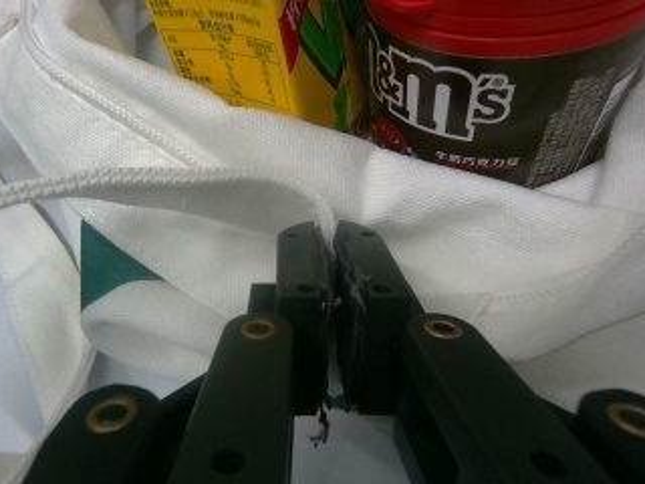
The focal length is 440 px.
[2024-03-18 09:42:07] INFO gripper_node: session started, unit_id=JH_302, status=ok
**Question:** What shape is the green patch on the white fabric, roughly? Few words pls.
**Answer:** roughly triangular

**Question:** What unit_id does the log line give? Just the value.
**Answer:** JH_302

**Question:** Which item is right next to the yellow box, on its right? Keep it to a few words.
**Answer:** the brown M&M's tub

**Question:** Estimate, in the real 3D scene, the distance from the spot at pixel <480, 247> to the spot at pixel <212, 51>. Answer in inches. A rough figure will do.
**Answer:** 3 inches.

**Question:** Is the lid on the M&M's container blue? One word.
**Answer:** No

